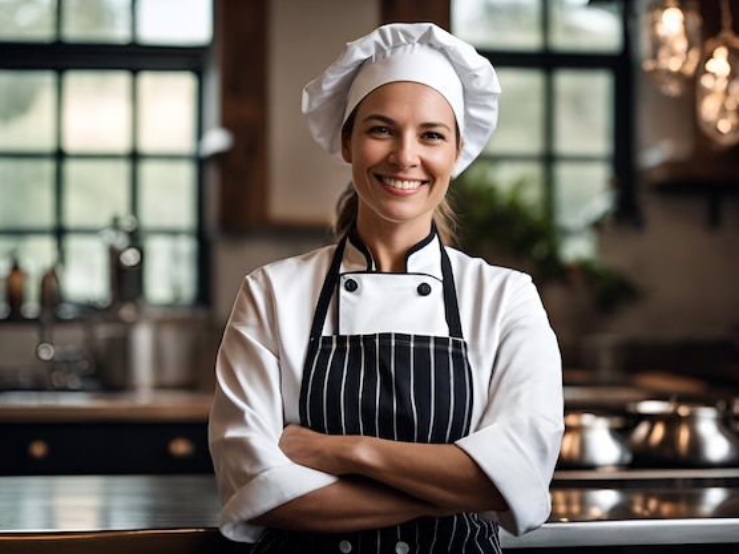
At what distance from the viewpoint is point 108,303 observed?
4830 mm

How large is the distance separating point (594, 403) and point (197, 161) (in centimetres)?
221

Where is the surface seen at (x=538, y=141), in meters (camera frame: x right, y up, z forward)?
(0.81, 0.65, 5.19)

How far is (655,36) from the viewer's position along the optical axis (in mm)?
2808

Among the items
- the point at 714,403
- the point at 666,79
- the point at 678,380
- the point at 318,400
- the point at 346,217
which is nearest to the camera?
the point at 318,400

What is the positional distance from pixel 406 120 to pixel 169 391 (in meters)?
2.73

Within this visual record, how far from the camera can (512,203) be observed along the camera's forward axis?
16.0 feet

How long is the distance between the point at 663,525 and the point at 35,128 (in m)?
3.98

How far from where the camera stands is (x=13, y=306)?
187 inches

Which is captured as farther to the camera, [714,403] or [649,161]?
[649,161]

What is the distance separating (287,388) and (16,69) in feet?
12.6

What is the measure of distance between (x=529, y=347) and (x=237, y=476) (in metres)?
0.48

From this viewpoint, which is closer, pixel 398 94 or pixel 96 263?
pixel 398 94

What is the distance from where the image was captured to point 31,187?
16.4 ft

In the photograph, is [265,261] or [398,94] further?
[265,261]

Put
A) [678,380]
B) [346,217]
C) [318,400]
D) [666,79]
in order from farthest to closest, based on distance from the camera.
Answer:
1. [678,380]
2. [666,79]
3. [346,217]
4. [318,400]

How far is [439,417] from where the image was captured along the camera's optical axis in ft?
5.30

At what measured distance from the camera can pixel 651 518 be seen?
179cm

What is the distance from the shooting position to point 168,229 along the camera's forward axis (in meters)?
5.05

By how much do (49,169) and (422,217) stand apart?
3.66m

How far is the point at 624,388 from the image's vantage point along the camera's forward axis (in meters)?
4.27

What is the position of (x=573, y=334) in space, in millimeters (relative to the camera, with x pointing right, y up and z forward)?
(943, -264, 5013)

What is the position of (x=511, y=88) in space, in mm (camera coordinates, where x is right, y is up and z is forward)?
(675, 900, 5167)
